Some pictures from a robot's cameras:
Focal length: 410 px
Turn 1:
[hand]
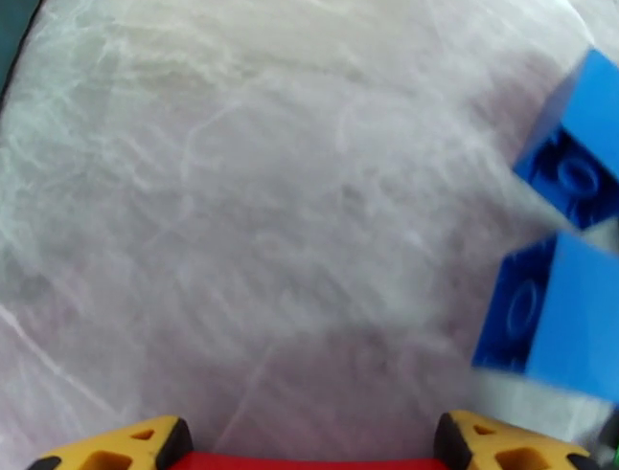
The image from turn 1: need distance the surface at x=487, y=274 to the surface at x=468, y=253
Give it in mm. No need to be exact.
8 mm
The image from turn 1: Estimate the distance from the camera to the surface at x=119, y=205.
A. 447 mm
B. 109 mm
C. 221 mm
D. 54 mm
B
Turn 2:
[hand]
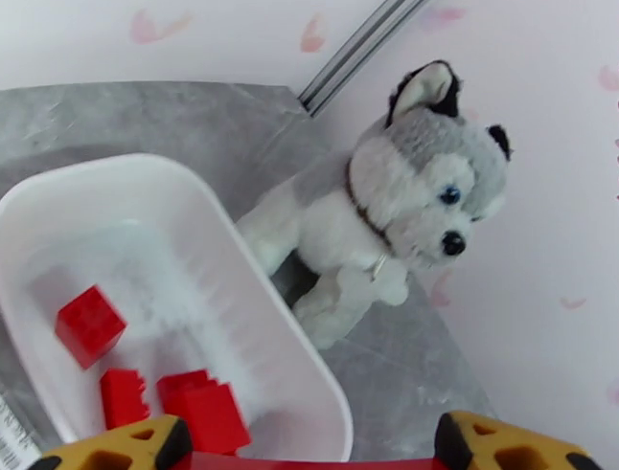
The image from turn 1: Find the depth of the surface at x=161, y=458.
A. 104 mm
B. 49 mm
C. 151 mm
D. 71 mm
D
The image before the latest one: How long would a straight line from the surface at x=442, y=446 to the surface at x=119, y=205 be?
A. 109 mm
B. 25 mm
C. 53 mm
A
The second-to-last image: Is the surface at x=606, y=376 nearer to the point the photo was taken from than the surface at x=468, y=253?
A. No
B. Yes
B
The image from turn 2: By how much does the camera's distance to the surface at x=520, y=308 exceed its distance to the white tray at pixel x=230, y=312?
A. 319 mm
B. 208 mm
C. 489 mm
B
